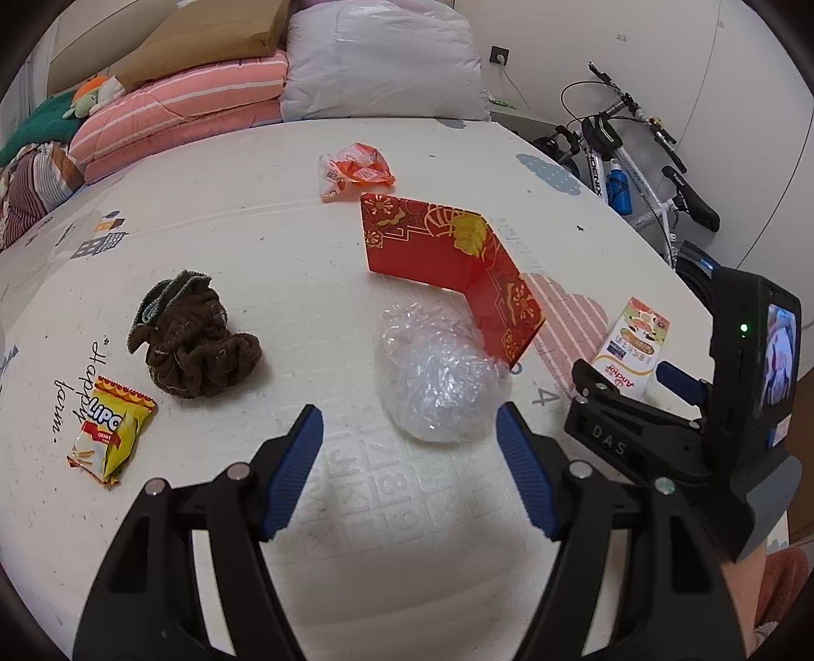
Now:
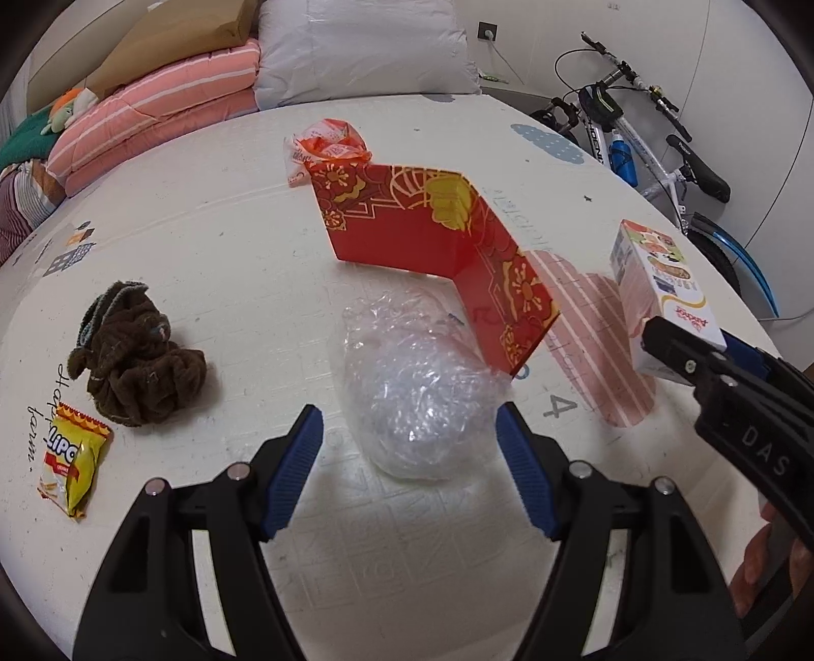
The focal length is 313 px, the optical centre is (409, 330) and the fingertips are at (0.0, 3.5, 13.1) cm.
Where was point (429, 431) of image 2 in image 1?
[450, 400]
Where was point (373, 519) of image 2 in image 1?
[400, 476]
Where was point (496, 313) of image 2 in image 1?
[499, 321]
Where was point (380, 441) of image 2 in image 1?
[413, 408]
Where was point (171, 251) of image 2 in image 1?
[214, 248]
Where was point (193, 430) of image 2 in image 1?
[244, 404]
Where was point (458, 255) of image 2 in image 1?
[471, 275]
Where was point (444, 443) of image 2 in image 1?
[460, 410]
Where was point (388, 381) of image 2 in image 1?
[420, 364]
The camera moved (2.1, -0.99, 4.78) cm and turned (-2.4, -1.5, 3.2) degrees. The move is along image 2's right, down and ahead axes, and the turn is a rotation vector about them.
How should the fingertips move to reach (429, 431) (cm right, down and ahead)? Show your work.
Same point in image 1: (450, 400)
Lens distortion: small
With the camera's turn undone = (450, 400) rotated by (2.4, 1.5, -3.2) degrees = (461, 384)
Parallax in y = 384 − 431 = -47 px
Pixels from centre = 384 − 330 = 54 px
Depth = (focal length × move down − pixels from centre × move ahead) ÷ parallax = (313 × (-0.99) − 54 × 4.78) ÷ (-47) = (-309.87 − 258.12) ÷ (-47) = -567.99 ÷ (-47) = 12.1 cm
Right of the camera ≈ 0.8 cm
Down from the camera ≈ 4.1 cm
Offset = (right, down, depth) − fingertips = (0.8, 4.1, 12.1) − (0.0, 3.5, 13.1) = (0.8, 0.6, -1.0) cm
Is that point where the fingertips would close? yes
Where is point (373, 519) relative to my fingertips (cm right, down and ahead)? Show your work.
Same point in image 1: (400, 476)
Lens distortion: too large to triangulate
Estimated depth ≈ 12.8 cm
Right of the camera ≈ -1.7 cm
Down from the camera ≈ 9.0 cm
Offset = (right, down, depth) − fingertips = (-1.7, 9.0, 12.8) − (0.0, 3.5, 13.1) = (-1.7, 5.5, -0.3) cm
Is that point where the fingertips would close? no
